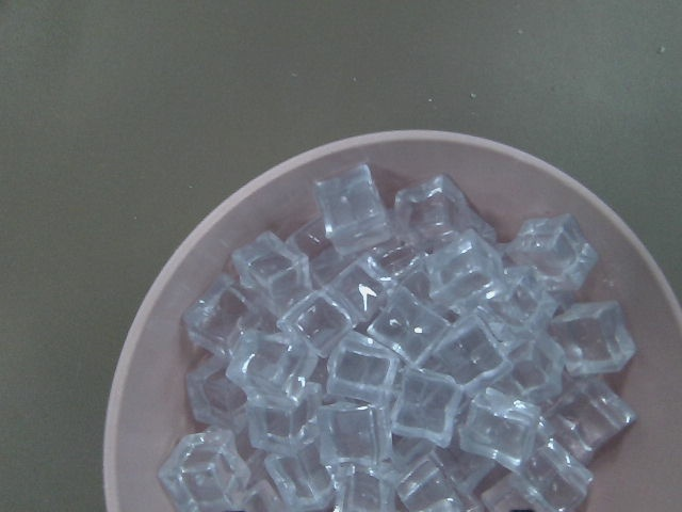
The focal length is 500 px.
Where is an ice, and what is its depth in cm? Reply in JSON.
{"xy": [593, 335], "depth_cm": 19.7}
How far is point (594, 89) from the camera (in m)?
0.289
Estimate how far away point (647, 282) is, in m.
0.181
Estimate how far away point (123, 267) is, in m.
0.241
